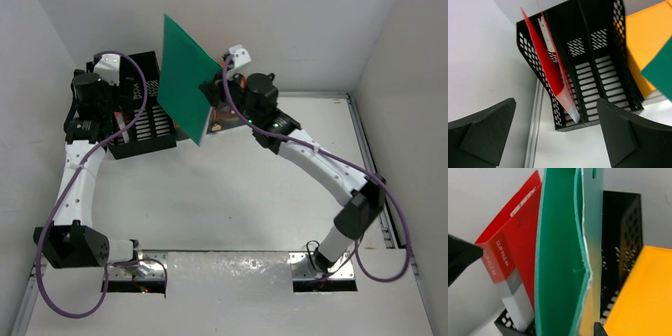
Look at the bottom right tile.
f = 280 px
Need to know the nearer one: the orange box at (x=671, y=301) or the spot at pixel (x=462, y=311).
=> The closer one is the orange box at (x=671, y=301).
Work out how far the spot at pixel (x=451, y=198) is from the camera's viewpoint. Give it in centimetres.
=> It's 67.6 centimeters away.
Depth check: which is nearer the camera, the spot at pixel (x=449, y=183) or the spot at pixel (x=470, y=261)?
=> The spot at pixel (x=470, y=261) is closer to the camera.
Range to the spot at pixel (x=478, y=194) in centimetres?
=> Estimated at 71.7 centimeters.
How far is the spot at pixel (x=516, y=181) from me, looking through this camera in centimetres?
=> The spot at pixel (x=516, y=181) sits about 77.6 centimeters away.
